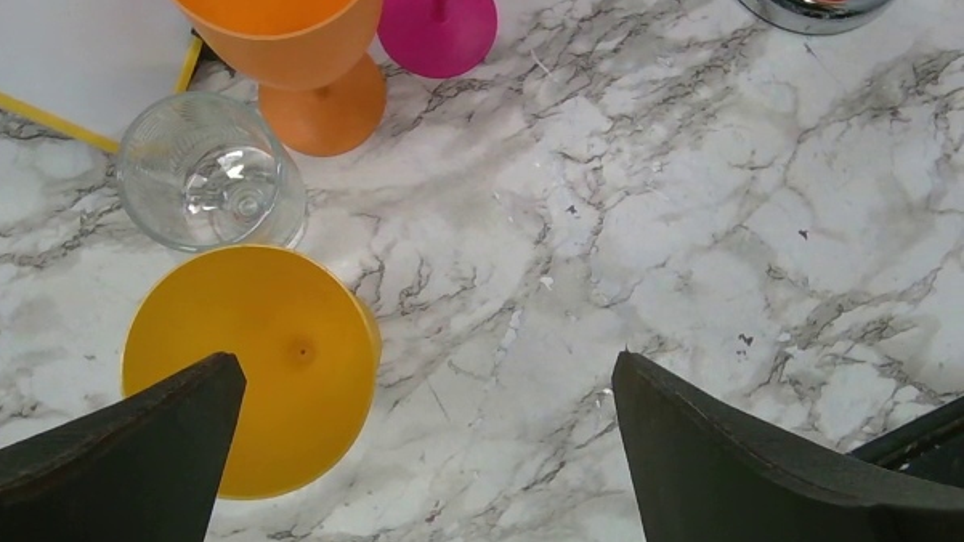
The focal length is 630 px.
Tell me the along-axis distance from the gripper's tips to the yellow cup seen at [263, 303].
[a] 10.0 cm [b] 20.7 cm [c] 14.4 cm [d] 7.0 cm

d

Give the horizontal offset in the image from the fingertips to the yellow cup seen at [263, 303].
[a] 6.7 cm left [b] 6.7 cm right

a

